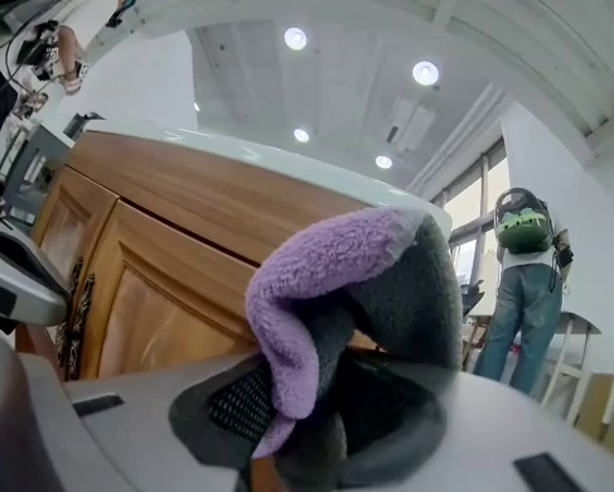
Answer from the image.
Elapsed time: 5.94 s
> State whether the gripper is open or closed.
Closed, pinching something
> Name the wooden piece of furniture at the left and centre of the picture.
A wooden cabinet
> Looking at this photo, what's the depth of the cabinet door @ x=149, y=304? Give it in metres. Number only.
0.13
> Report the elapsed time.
5.94 s
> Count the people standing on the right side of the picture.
There is one person standing on the right side.
